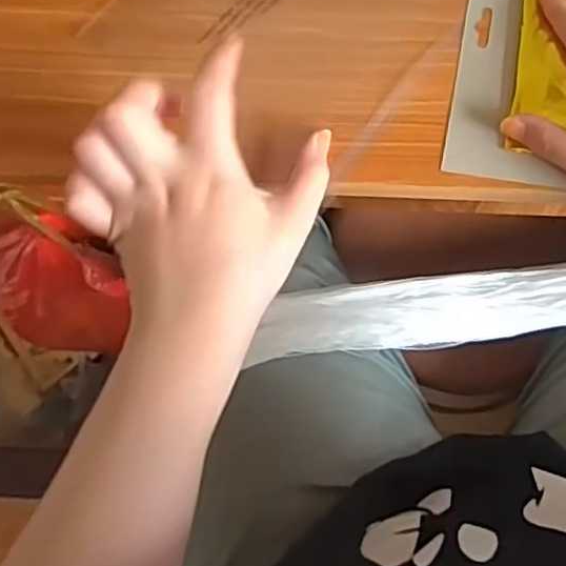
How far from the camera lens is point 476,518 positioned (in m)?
0.433

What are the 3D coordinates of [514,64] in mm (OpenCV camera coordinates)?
(138, -129, 371)

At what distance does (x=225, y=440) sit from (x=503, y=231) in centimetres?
32.9

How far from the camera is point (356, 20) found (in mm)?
400

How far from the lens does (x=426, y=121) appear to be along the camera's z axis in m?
0.382

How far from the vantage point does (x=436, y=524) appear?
439 millimetres

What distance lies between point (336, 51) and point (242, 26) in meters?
0.058

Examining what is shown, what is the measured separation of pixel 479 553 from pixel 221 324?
0.187 meters

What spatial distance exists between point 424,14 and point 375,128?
8.2 cm

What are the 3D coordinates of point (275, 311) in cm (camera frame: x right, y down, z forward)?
(-0.1, 2.0, 59.4)

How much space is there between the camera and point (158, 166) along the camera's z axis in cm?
34.6

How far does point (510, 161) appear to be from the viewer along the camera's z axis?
0.364 m

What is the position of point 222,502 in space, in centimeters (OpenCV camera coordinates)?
(-3.5, 15.4, 56.3)

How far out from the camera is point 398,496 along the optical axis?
1.661 feet

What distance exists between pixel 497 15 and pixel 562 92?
0.066 metres

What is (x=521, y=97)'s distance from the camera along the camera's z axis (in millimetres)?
367

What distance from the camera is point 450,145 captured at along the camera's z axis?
1.231 feet
